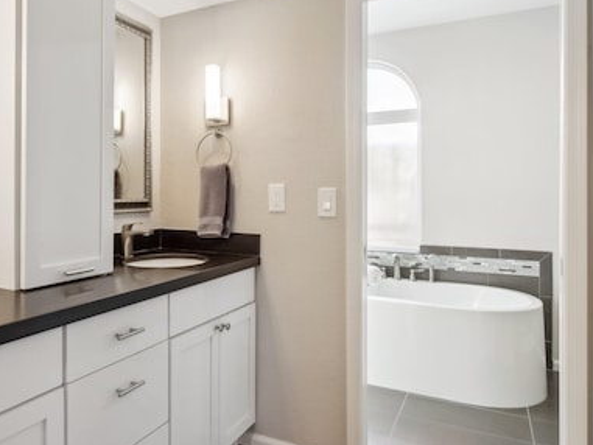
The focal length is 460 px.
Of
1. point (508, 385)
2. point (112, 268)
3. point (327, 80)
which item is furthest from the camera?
point (508, 385)

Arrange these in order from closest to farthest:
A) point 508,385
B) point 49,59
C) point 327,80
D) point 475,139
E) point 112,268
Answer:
point 49,59 → point 112,268 → point 327,80 → point 508,385 → point 475,139

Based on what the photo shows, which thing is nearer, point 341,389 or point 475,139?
point 341,389

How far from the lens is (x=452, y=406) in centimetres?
286

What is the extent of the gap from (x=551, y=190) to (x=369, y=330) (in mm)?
1511

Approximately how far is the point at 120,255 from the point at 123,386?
32.8 inches

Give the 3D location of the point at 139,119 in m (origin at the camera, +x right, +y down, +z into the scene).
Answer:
(-0.80, -0.53, 2.22)

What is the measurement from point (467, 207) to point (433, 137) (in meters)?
0.56

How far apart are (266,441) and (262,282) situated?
0.75m

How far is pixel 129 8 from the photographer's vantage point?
2139 mm

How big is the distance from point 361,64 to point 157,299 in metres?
1.30

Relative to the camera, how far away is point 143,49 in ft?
7.38

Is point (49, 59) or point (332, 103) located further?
point (332, 103)

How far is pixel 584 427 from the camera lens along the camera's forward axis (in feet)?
6.02

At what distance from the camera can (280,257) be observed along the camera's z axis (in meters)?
2.21

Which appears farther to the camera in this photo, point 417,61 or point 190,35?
point 417,61

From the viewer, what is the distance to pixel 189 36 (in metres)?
2.31

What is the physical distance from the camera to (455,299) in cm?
358

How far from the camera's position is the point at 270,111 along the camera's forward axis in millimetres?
2183

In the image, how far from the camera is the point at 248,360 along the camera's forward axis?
2.18 m

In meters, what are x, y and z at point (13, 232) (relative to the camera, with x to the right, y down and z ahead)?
(-0.86, 0.03, 1.28)

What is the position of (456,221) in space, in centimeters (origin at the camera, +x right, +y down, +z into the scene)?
(112, -2, 358)

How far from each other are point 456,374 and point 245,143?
1829 millimetres
